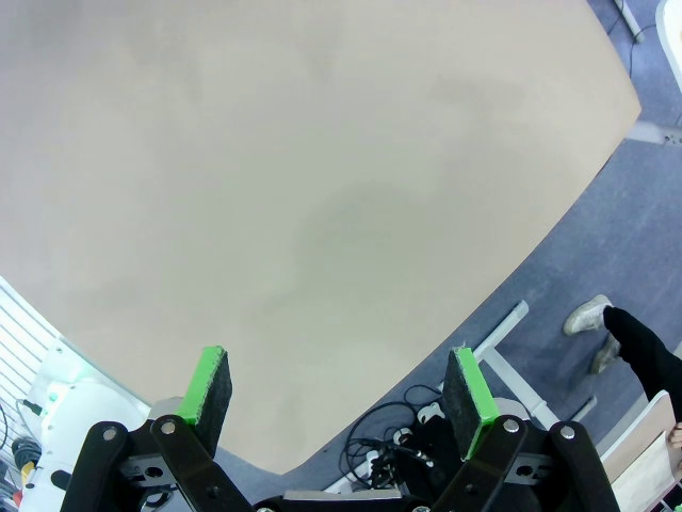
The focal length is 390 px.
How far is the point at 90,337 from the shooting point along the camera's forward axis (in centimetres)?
29.8

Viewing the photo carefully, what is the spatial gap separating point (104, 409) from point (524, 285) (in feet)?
4.730

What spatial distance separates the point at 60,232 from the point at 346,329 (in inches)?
10.49

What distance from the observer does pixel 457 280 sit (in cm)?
34.8

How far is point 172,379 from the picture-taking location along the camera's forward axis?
0.327 m

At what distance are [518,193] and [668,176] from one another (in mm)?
1848

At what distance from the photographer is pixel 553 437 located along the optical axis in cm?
8.5

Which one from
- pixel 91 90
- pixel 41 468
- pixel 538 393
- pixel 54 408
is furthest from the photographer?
pixel 538 393

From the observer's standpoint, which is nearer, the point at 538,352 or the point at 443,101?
the point at 443,101

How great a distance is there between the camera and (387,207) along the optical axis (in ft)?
1.025

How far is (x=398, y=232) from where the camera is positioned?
321 millimetres

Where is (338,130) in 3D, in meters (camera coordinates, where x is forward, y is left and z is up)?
(0.285, 0.003, 0.101)

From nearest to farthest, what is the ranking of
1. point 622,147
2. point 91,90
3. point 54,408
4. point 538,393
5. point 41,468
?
point 91,90, point 41,468, point 54,408, point 622,147, point 538,393

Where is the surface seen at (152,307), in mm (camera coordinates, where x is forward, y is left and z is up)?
(302, 161, -38)

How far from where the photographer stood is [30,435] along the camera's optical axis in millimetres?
423

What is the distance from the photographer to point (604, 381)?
1.778 m

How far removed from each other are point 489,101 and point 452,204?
0.318 feet

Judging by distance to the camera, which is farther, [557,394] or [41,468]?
[557,394]

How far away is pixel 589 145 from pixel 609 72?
0.090 m

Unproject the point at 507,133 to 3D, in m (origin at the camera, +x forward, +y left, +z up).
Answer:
(0.310, -0.147, 0.115)

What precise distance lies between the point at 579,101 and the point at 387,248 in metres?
0.247

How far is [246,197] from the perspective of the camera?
289 mm

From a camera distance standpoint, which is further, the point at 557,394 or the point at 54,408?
the point at 557,394
